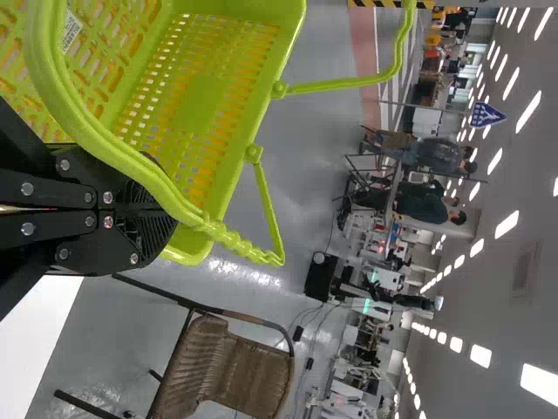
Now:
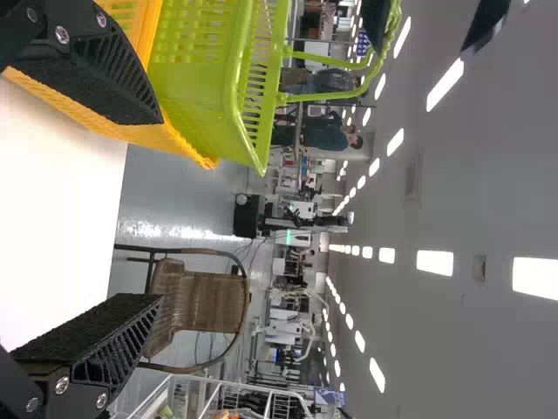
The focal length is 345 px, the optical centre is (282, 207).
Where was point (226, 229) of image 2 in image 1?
[296, 286]
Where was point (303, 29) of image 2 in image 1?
[416, 96]
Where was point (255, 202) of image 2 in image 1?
[333, 263]
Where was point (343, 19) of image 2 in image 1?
[461, 90]
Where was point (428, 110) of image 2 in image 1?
[554, 194]
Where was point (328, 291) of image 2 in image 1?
[403, 375]
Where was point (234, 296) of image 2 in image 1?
[274, 376]
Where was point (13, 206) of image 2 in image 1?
out of view
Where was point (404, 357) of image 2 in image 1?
out of view
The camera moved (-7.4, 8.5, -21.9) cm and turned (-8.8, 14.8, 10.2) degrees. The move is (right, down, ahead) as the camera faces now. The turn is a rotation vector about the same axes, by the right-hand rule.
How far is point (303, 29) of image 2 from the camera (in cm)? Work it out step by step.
Same point in image 1: (416, 96)
Lens distortion: small
Corrected for the turn = (416, 96) rotated by (8.8, -14.8, -10.2) degrees = (300, 28)
Shift in x = 300 − 303 = -3 px, too small to triangulate
Depth ≈ 801.4 cm
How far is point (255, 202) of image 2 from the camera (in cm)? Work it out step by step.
Same point in image 1: (333, 263)
Lens distortion: small
Corrected for the turn = (333, 263) rotated by (8.8, -14.8, -10.2) degrees = (248, 207)
Shift in x = 248 − 255 = -7 px, too small to triangulate
Depth ≈ 459.4 cm
